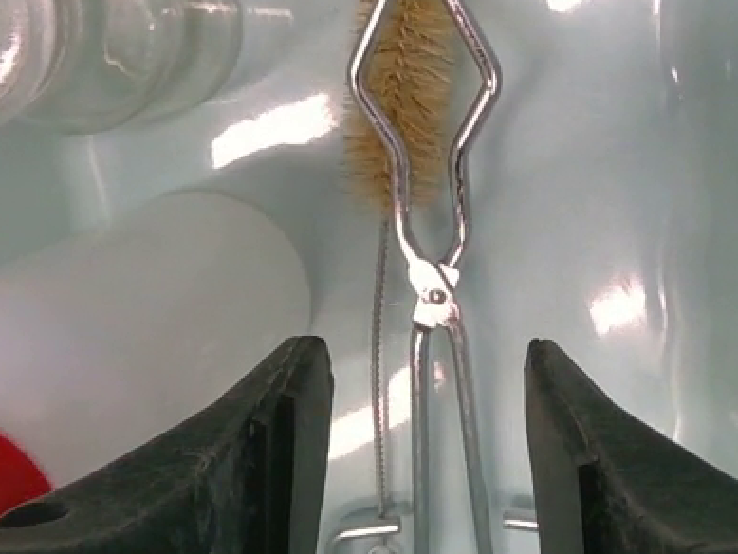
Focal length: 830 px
- viewer distance to the surface at column 355, row 264: 9 in
- measured depth of the surface at column 270, row 490: 4 in
- distance from camera to the surface at column 619, row 200: 8 in
- estimated depth of the surface at column 19, row 207: 9 in
- the surface at column 270, row 490 to the surface at column 126, row 31 straight line: 4 in
- the surface at column 126, row 31 distance from viewpoint: 6 in
- the surface at column 718, row 171 camera depth: 8 in
- the surface at column 653, row 175 / the surface at column 19, row 207 distance: 7 in
